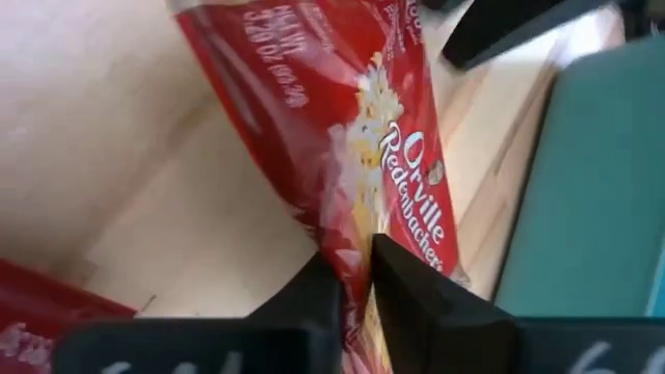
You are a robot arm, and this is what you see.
the spot at pixel (72, 58) camera range	0.070 m.
the spot at pixel (266, 233) camera range	0.107 m.
the spot at pixel (254, 238) camera range	0.104 m.
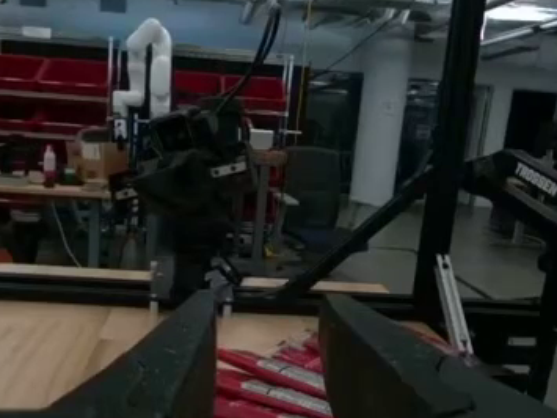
the spot at pixel (123, 233) camera range	3.227 m.
the spot at pixel (432, 24) camera range	4.825 m.
the spot at pixel (358, 307) camera range	0.098 m.
